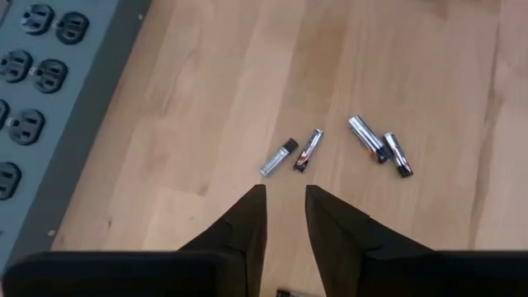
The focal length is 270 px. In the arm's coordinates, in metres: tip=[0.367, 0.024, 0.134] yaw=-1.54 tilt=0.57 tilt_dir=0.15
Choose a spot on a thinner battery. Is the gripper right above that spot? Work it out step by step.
Thinner battery: at (303, 160)
Going straight down, the gripper lands at: (289, 204)
Error right in the picture ≈ 0.013 m
Error up in the picture ≈ 0.039 m
Picture right, in the arm's axes = (cos(yaw), sin(yaw)) = (cos(-1.54), sin(-1.54)) = (0.031, -1.000)
Picture up, in the arm's axes = (-sin(yaw), cos(yaw)) = (1.000, 0.031)
Move = error right * picture right + error up * picture up = 0.013 * (0.031, -1.000) + 0.039 * (1.000, 0.031) = (0.039, -0.012) m
New position = tip + move = (0.367, 0.024) + (0.039, -0.012) = (0.406, 0.012) m
Length of the move = sqrt(0.039^2 + (-0.012)^2) = 0.041 m
Lined up (within 0.02 m)? 0.041 >= 0.02, so no
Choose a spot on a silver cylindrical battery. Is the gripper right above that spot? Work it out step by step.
Silver cylindrical battery: at (290, 145)
Going straight down, the gripper lands at: (289, 204)
Error right in the picture ≈ 0.003 m
Error up in the picture ≈ 0.054 m
Picture right, in the arm's axes = (cos(yaw), sin(yaw)) = (cos(-1.54), sin(-1.54)) = (0.031, -1.000)
Picture up, in the arm's axes = (-sin(yaw), cos(yaw)) = (1.000, 0.031)
Move = error right * picture right + error up * picture up = 0.003 * (0.031, -1.000) + 0.054 * (1.000, 0.031) = (0.054, -0.001) m
New position = tip + move = (0.367, 0.024) + (0.054, -0.001) = (0.421, 0.023) m
Length of the move = sqrt(0.054^2 + (-0.001)^2) = 0.054 m
Lined up (within 0.02 m)? 0.054 >= 0.02, so no
